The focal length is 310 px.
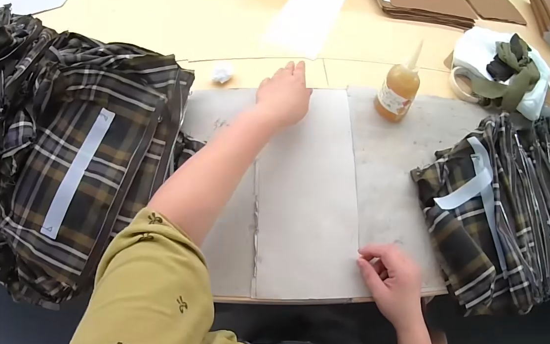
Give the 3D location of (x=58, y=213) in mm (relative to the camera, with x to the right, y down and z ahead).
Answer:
(-285, 50, 327)

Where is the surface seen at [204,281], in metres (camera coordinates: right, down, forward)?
(-0.070, 0.110, 0.286)

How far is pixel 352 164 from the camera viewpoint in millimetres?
490

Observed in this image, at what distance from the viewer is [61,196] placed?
33.5cm

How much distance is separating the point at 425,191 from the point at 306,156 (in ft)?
0.668

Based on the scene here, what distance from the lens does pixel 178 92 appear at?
0.482 meters

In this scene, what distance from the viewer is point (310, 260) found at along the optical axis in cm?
41.5

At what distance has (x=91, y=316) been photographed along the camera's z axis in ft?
0.601

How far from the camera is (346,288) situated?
0.401 m

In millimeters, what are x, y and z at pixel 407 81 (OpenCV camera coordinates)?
(221, -151, 456)

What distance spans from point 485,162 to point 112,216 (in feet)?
1.951

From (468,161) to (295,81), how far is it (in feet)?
1.046

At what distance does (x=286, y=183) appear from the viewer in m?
0.474

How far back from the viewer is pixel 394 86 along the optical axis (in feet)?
1.539

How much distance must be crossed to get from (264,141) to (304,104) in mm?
97

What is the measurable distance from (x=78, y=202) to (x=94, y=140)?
9.8cm

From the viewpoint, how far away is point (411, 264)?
38.1 centimetres
